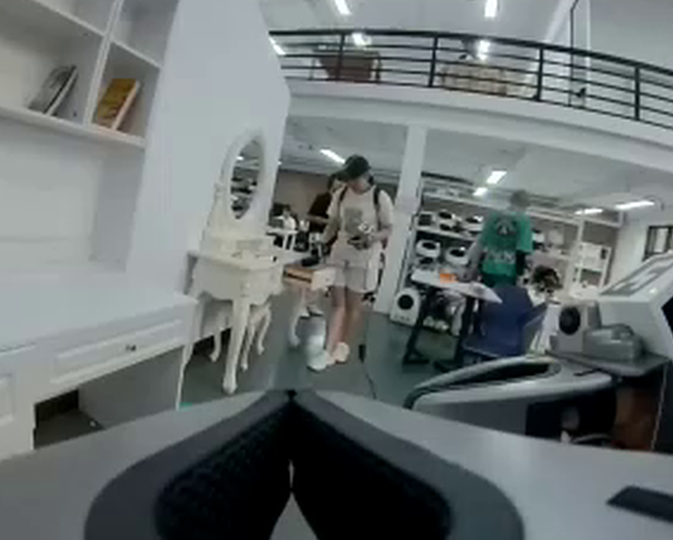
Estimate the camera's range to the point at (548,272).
428 cm

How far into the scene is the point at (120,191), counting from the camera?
126 cm

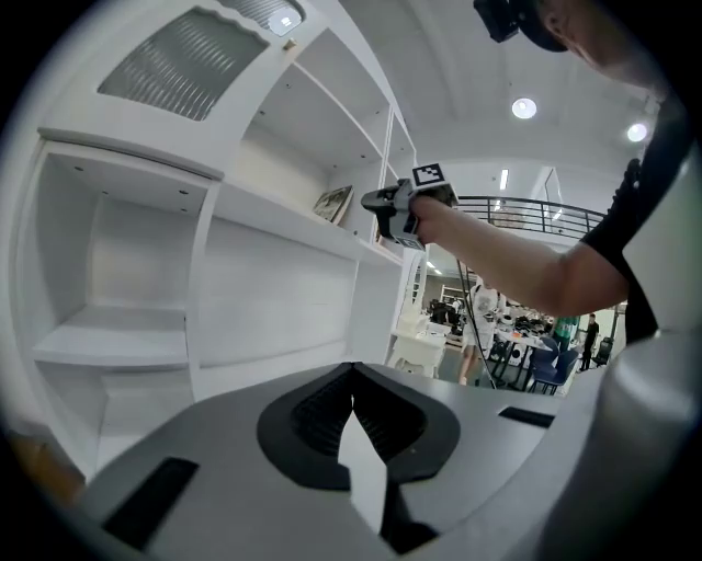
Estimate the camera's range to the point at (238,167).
36 cm

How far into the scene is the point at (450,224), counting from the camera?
24 cm

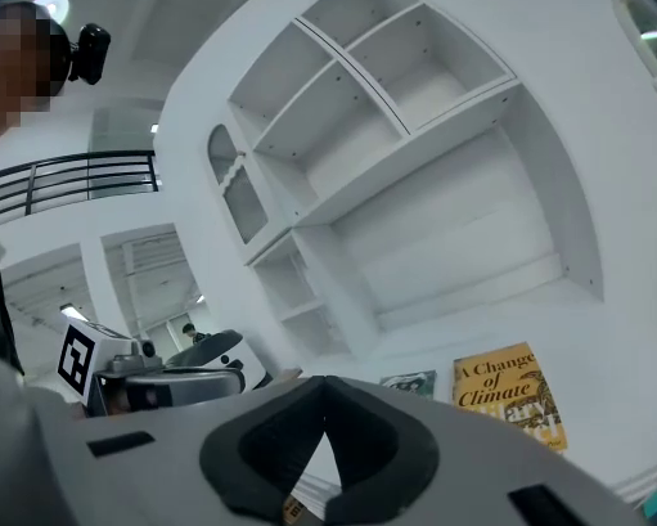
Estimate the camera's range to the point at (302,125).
61 cm

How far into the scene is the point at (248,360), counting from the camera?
111 cm

